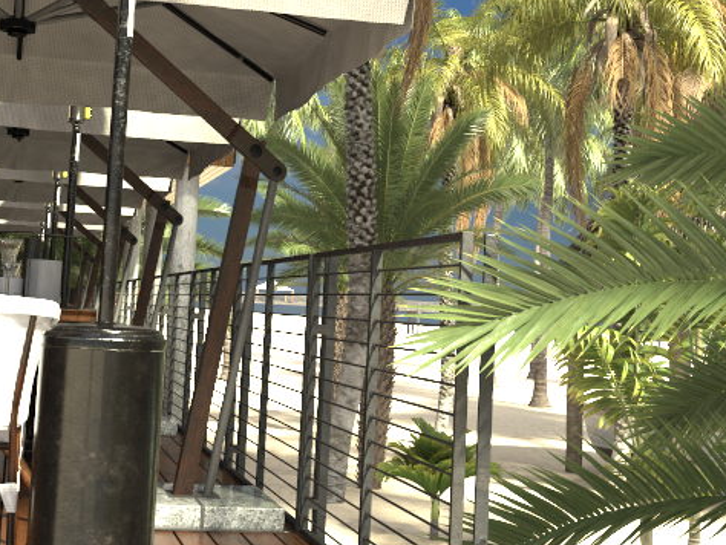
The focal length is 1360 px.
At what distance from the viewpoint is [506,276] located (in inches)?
127

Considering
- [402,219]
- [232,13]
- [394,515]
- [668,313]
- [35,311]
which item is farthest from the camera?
[402,219]

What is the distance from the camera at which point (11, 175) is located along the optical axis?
10.3 metres

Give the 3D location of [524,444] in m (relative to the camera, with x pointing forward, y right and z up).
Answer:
(30.22, 3.53, -3.75)

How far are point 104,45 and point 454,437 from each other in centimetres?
342

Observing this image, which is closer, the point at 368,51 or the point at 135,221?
the point at 368,51

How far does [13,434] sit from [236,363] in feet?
4.36

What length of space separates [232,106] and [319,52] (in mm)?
994

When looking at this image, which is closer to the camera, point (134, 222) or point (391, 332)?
point (391, 332)

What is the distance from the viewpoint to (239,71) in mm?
6317

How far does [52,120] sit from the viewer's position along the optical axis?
712 centimetres

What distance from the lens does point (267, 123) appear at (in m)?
48.6

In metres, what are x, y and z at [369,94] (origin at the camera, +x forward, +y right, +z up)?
(18.68, 0.10, 2.47)

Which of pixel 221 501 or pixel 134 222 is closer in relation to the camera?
pixel 221 501

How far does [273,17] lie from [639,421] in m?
2.13

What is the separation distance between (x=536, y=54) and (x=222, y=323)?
61.4 ft

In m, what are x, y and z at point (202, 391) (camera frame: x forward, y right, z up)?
(5.08, -0.59, -0.44)

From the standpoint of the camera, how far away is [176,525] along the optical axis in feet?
15.7

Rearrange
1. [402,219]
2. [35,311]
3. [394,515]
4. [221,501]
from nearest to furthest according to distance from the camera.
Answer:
1. [35,311]
2. [221,501]
3. [394,515]
4. [402,219]

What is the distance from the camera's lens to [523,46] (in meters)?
22.0

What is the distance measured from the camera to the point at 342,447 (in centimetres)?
1849

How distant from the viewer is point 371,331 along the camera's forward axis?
159 inches

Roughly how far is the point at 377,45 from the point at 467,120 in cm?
1616
